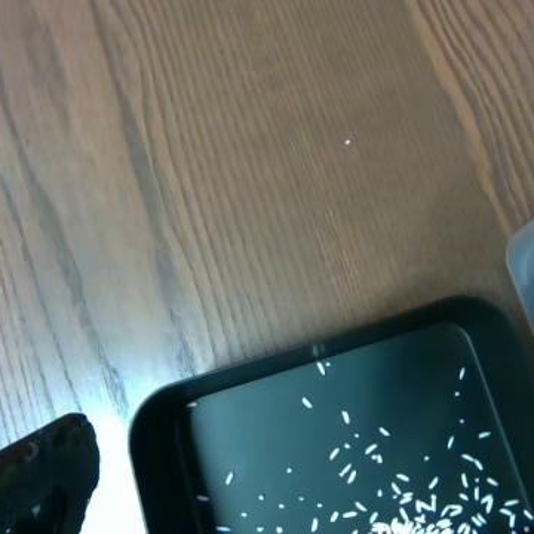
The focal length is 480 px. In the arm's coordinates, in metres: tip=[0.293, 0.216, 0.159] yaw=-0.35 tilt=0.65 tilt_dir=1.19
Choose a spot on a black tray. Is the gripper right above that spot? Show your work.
Black tray: pixel (229, 423)
Spot straight below the gripper: (306, 392)
Offset right in the picture: about -0.042 m
Offset up in the picture: about -0.016 m
Picture right, in the arm's axes = (cos(yaw), sin(yaw)) = (cos(-0.35), sin(-0.35)) = (0.939, -0.343)
Picture up, in the arm's axes = (-sin(yaw), cos(yaw)) = (0.343, 0.939)
Move = offset right * picture right + offset up * picture up = -0.042 * (0.939, -0.343) + (-0.016) * (0.343, 0.939) = (-0.045, -0.001) m
New position = tip + move = (0.293, 0.216) + (-0.045, -0.001) = (0.248, 0.215) m
Distance to move = sqrt((-0.045)^2 + (-0.001)^2) = 0.045 m
Lined up (within 0.02 m)? 0.045 >= 0.02, so no
